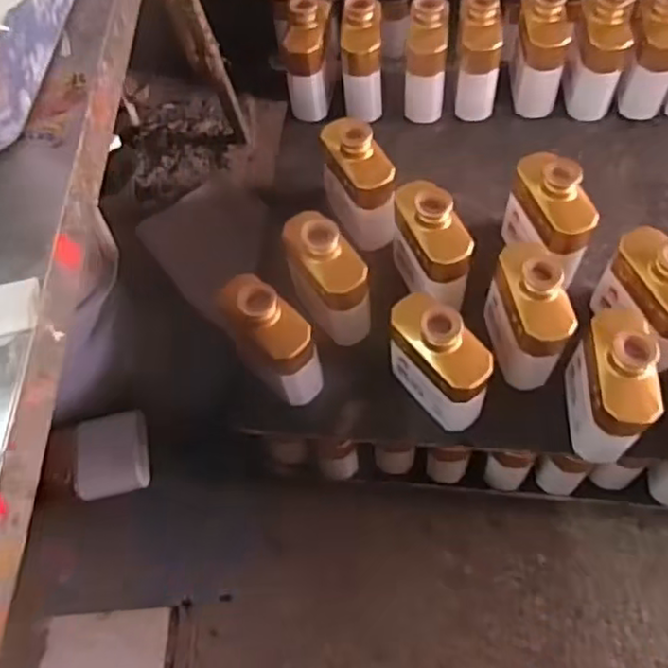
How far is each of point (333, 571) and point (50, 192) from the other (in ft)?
2.16

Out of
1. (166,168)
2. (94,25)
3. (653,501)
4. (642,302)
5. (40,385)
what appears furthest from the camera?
(166,168)

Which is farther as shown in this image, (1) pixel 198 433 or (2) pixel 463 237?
(1) pixel 198 433

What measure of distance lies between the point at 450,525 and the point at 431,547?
1.56 inches

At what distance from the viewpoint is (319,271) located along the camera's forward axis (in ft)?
2.30

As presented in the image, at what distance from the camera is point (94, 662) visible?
3.120ft

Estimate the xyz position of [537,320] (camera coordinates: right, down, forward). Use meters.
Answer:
(0.200, -0.016, 0.659)

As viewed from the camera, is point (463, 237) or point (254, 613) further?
point (254, 613)

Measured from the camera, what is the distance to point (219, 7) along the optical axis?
56.60 inches

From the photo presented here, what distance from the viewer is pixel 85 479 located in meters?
0.96

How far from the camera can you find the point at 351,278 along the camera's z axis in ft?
2.28

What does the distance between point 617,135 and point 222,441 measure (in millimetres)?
707

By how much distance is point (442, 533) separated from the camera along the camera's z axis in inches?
38.31

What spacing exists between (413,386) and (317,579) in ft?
1.21

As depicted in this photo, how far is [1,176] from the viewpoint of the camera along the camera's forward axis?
519 mm

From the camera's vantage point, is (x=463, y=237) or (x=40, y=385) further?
(x=463, y=237)

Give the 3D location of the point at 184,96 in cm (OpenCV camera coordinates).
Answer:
(-30.1, -47.8, 129.9)

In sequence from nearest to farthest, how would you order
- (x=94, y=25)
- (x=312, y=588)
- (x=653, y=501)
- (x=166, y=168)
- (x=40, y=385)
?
(x=40, y=385)
(x=94, y=25)
(x=653, y=501)
(x=312, y=588)
(x=166, y=168)

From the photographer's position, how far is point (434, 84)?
868 millimetres

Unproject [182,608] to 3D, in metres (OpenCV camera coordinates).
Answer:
(-0.207, 0.368, 0.965)

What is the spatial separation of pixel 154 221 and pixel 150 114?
0.962 ft

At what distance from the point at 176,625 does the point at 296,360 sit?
1.601 feet

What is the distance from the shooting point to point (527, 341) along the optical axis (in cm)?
67.3
